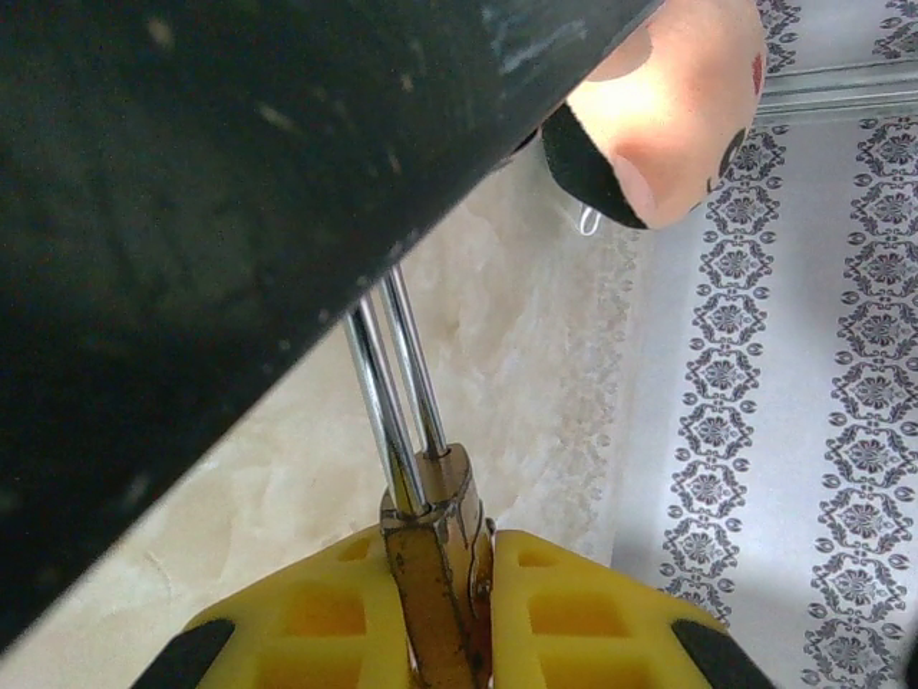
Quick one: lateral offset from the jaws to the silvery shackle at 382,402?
left: 11 mm
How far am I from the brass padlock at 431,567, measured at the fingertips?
22 mm
